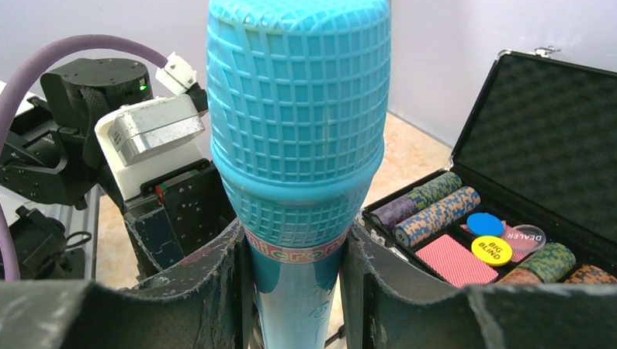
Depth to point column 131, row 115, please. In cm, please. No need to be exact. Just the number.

17

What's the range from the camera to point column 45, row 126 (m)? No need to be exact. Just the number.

0.29

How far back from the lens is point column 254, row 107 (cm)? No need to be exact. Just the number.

7

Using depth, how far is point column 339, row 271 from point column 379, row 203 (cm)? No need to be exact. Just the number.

42

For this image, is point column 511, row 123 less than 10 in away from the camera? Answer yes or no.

No

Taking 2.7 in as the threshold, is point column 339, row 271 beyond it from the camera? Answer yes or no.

Yes

